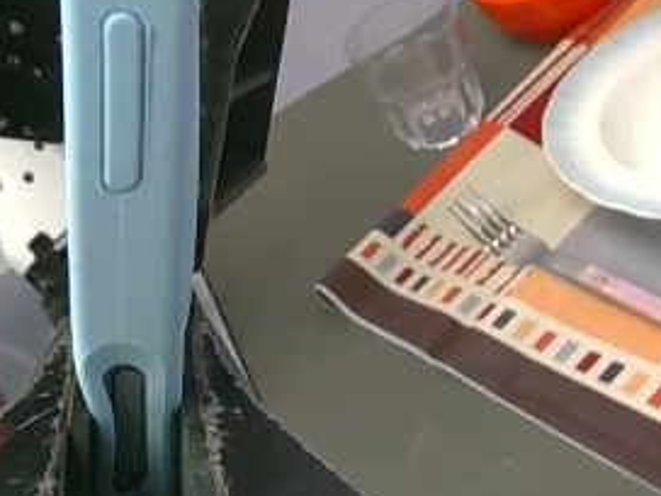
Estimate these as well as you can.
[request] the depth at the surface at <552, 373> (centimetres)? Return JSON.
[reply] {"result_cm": 53.6}
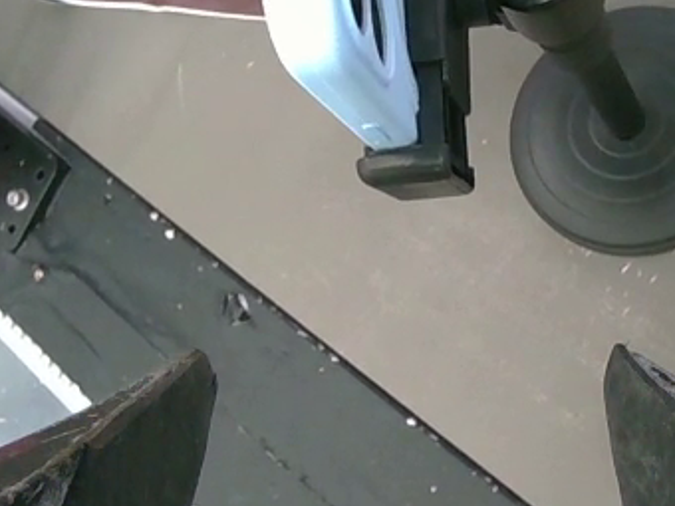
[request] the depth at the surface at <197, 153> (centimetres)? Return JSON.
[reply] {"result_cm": 46.9}
